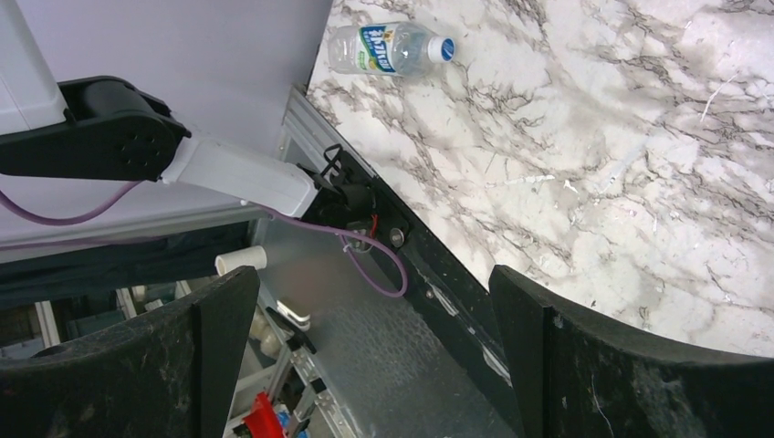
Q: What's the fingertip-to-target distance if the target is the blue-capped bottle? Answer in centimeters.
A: 41.2 cm
